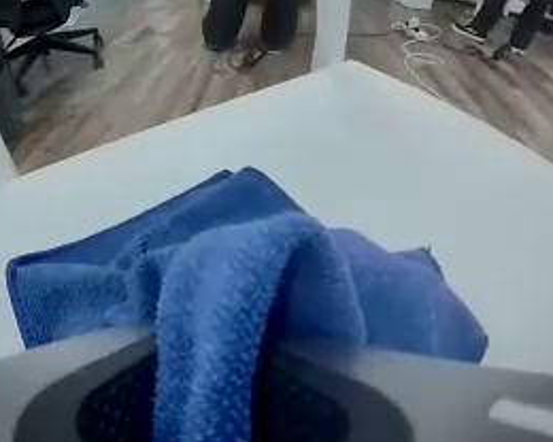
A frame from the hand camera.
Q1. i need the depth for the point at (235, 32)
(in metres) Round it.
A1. Somewhere near 1.4 m.

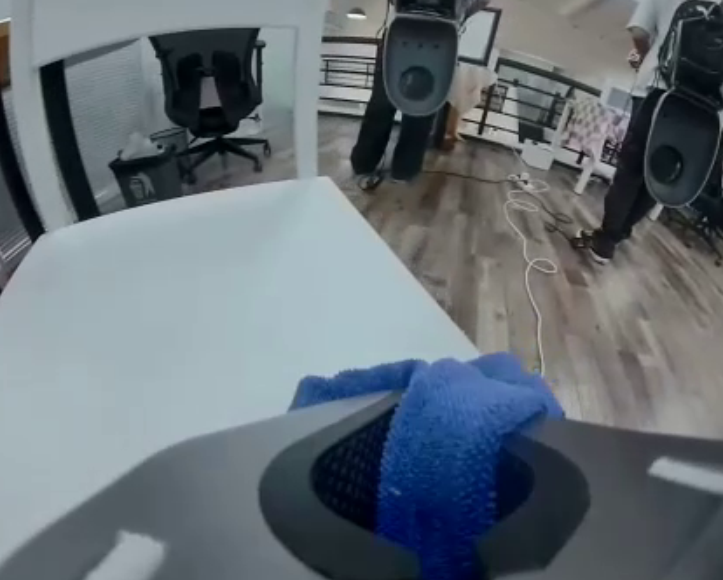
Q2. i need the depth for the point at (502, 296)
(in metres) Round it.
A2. Somewhere near 0.8 m.

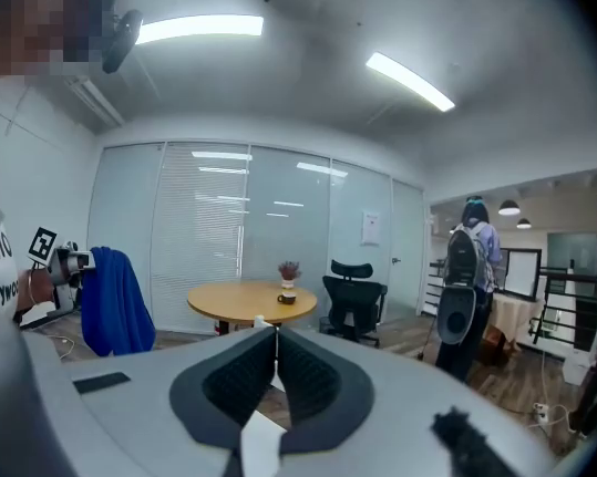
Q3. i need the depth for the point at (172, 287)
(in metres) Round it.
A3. Somewhere near 1.6 m.

